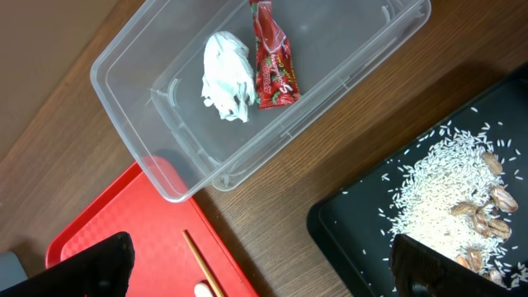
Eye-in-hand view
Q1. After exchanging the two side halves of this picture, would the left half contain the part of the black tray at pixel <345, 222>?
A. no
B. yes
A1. B

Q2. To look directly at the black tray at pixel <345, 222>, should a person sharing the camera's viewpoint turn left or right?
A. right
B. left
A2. A

